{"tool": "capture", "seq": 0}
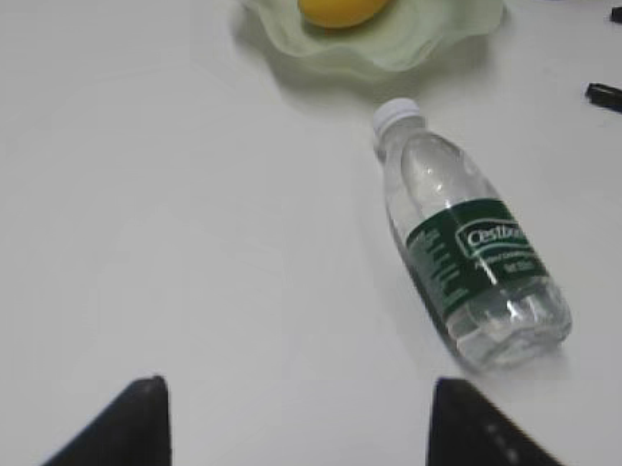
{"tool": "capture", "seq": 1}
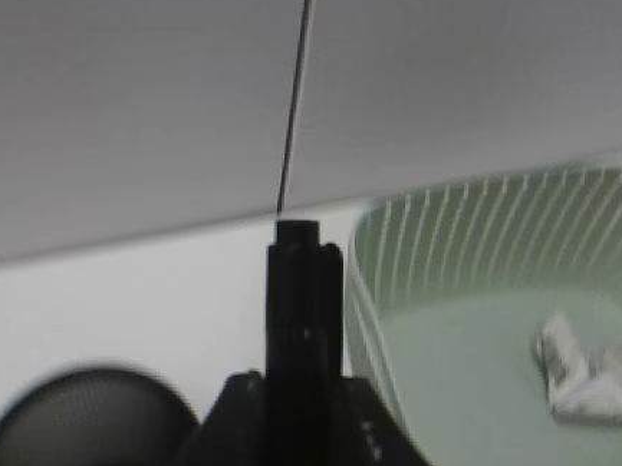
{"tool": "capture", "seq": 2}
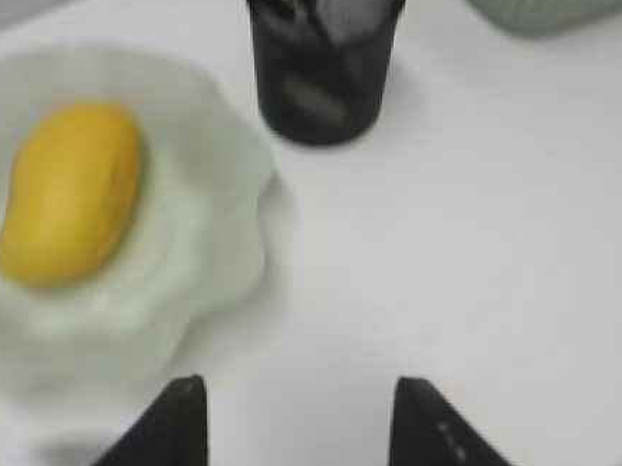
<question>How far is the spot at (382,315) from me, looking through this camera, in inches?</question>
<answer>15.1</answer>
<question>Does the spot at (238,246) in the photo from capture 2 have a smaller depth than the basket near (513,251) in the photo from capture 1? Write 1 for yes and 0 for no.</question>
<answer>1</answer>
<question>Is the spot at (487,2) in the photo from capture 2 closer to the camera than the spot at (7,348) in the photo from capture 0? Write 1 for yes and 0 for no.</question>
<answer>0</answer>
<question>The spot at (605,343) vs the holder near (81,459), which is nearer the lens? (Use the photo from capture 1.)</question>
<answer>holder near (81,459)</answer>
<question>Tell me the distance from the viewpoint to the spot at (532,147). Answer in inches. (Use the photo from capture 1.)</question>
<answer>19.6</answer>
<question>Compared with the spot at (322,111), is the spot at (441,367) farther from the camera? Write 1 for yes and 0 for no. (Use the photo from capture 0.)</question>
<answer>0</answer>
